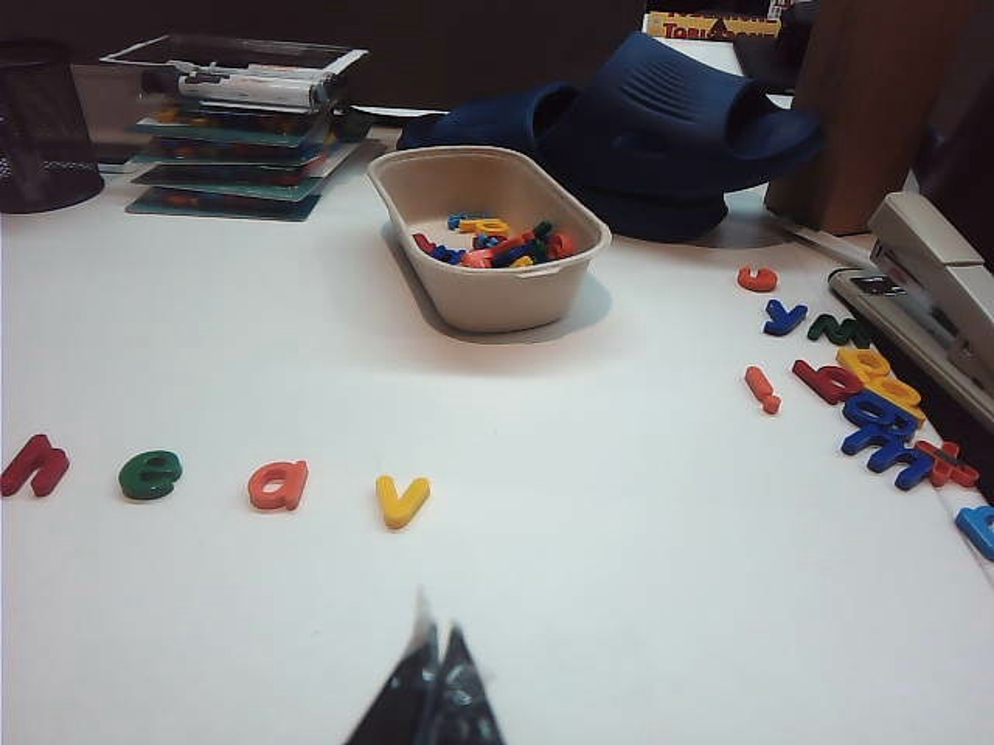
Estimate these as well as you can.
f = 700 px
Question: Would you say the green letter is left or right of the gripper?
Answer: left

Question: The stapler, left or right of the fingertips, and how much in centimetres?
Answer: right by 22.7 centimeters

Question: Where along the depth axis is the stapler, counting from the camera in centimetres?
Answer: 37.4 centimeters

